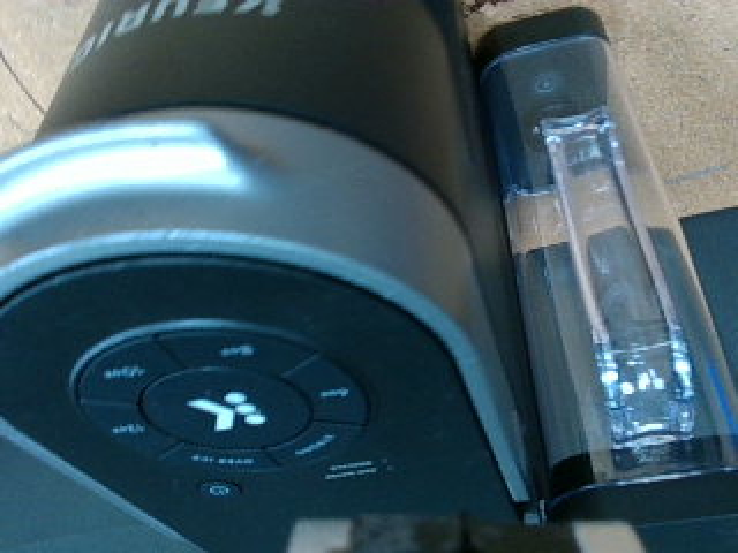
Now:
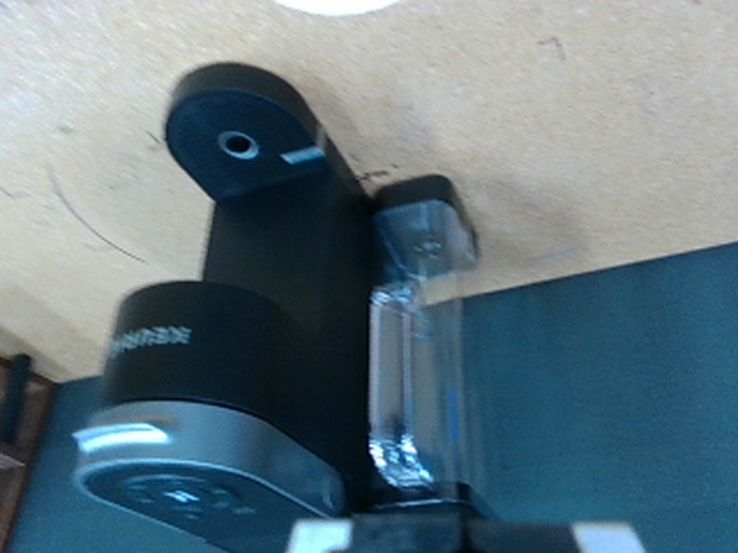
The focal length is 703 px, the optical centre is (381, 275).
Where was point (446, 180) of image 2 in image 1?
[597, 18]
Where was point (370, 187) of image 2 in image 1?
[477, 29]
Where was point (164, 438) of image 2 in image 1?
[237, 179]
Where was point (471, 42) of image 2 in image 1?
out of view
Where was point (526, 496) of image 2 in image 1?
hidden
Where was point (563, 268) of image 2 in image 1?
[705, 200]
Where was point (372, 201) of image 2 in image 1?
[476, 54]
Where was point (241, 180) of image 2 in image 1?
out of view
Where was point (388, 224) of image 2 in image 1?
[506, 75]
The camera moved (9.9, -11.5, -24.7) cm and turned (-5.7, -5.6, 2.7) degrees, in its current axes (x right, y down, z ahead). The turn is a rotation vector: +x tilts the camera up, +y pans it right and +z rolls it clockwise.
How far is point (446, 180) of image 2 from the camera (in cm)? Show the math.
Same point in image 1: (597, 18)
Lens distortion: small
With the camera's turn undone = (597, 18) rotated by (5.7, 5.6, -2.7) degrees = (671, -88)
Disparity in y = -88 - 180 = -268 px
Pixels from centre = -88 - 275 = -363 px
Depth = (focal length * move down - pixels from centre * move ahead) / disparity = (703 * (-11.5) - (-363) * (-24.7)) / (-268) = (-8084.5 - 8966.1) / (-268) = -17050.6 / (-268) = 63.6 cm
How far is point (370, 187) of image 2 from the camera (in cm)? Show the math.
Same point in image 1: (477, 29)
Lens distortion: small
With the camera's turn undone = (477, 29) rotated by (5.7, 5.6, -2.7) degrees = (540, -64)
Disparity in y = -64 - 187 = -251 px
Pixels from centre = -64 - 275 = -339 px
Depth = (focal length * move down - pixels from centre * move ahead) / disparity = (703 * (-11.5) - (-339) * (-24.7)) / (-251) = (-8084.5 - 8373.3) / (-251) = -16457.8 / (-251) = 65.6 cm
